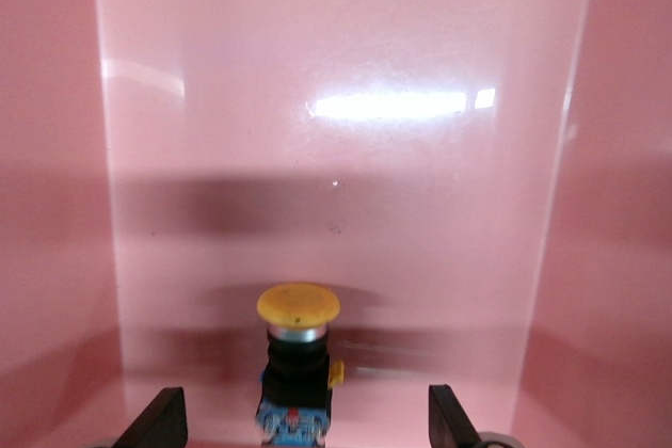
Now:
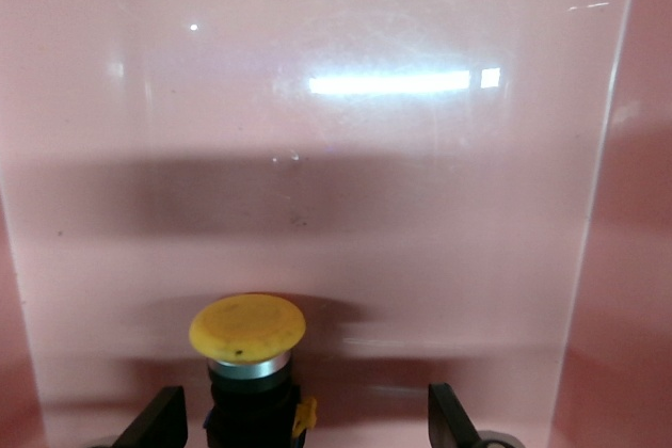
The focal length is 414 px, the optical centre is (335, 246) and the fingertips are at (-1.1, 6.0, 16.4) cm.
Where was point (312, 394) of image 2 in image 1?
[341, 359]
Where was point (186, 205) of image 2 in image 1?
[249, 214]
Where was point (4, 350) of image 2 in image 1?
[103, 321]
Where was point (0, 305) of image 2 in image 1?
[103, 287]
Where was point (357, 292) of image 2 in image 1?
[376, 284]
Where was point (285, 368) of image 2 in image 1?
[324, 337]
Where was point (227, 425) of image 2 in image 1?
[278, 378]
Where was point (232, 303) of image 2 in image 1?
[284, 288]
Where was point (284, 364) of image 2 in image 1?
[323, 334]
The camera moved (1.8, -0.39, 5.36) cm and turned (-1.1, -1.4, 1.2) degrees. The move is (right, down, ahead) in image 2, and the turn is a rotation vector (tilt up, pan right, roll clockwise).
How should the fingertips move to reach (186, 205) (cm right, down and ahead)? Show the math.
Match in image 1: (249, 214)
Lens distortion: small
With the camera's turn undone = (249, 214) rotated by (1.1, 1.4, -1.2) degrees = (259, 208)
Shift in x = 259 - 186 = 73 px
Pixels from centre = 259 - 335 = -76 px
Depth = (focal length · move right - pixels from centre · move ahead) / shift = (414 · 1.8 - (-76) · 5.36) / 73 = (745.2 - (-407.36)) / 73 = 1152.56 / 73 = 15.8 cm
Right of the camera = (x - centre x) · depth / focal length = (186 - 335) · 15.8 / 414 = -5.7 cm
Down from the camera = (y - centre y) · depth / focal length = (205 - 246) · 15.8 / 414 = -1.6 cm
Offset = (right, down, depth) - fingertips = (-5.7, -1.6, 15.8) - (-1.1, 6.0, 16.4) = (-4.6, -7.6, -0.6) cm
Is that point where the fingertips would close? no
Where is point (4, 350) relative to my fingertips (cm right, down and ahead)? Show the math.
Match in image 1: (103, 321)
Lens distortion: small
With the camera's turn undone = (103, 321) rotated by (1.1, 1.4, -1.2) degrees = (118, 317)
Shift in x = 118 - 4 = 114 px
Pixels from centre = 118 - 335 = -217 px
Depth = (focal length · move right - pixels from centre · move ahead) / shift = (414 · 1.8 - (-217) · 5.36) / 114 = (745.2 - (-1163.12)) / 114 = 1908.32 / 114 = 16.7 cm
Right of the camera = (x - centre x) · depth / focal length = (4 - 335) · 16.7 / 414 = -13.4 cm
Down from the camera = (y - centre y) · depth / focal length = (350 - 246) · 16.7 / 414 = 4.2 cm
Offset = (right, down, depth) - fingertips = (-13.4, 4.2, 16.7) - (-1.1, 6.0, 16.4) = (-12.3, -1.8, 0.3) cm
Is that point where the fingertips would close? no
